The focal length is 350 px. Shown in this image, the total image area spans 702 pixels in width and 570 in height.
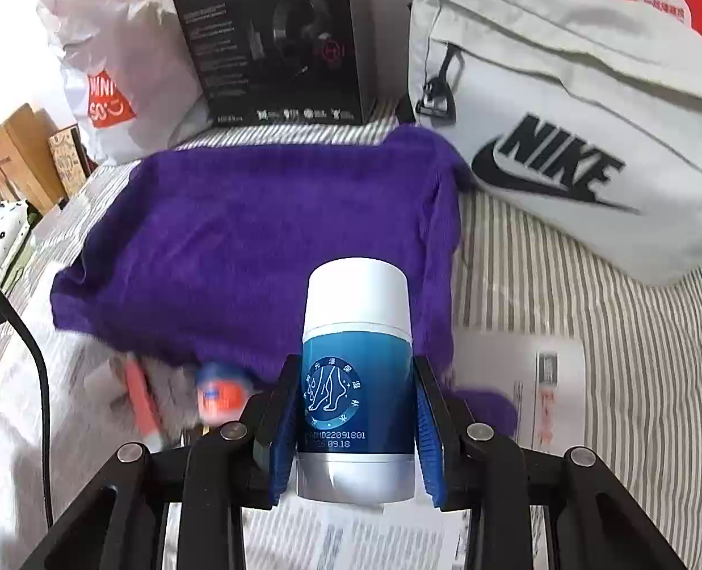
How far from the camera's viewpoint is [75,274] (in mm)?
258

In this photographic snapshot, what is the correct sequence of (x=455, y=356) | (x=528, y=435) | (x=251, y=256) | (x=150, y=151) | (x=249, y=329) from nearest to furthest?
1. (x=528, y=435)
2. (x=455, y=356)
3. (x=249, y=329)
4. (x=251, y=256)
5. (x=150, y=151)

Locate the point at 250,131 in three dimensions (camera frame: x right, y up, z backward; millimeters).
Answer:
(-130, 197, -407)

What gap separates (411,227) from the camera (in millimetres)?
271

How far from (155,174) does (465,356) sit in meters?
0.364

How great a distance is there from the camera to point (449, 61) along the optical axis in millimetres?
226

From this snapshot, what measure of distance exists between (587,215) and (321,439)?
0.803 feet

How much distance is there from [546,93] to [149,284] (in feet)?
1.156

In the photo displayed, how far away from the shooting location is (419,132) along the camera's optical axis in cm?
28.0

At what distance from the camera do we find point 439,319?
7.46 inches

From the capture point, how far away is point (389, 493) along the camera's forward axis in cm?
8.4

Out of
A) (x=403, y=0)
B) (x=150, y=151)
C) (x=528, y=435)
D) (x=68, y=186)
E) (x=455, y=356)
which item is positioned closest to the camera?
(x=528, y=435)

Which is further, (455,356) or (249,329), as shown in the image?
(249,329)

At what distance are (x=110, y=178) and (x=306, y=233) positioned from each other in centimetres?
35.8

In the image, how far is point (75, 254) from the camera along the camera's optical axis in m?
0.326

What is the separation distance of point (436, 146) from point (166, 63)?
0.339 metres

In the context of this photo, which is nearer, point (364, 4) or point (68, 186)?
point (364, 4)

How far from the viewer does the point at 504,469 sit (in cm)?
6.2

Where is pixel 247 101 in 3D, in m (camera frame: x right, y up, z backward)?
(-0.131, 0.227, -0.380)

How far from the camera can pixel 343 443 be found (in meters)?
0.086

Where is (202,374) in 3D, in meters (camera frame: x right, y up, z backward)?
(-0.089, -0.054, -0.191)

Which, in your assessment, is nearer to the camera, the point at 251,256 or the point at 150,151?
the point at 251,256

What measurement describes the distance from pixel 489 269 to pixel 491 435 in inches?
7.67
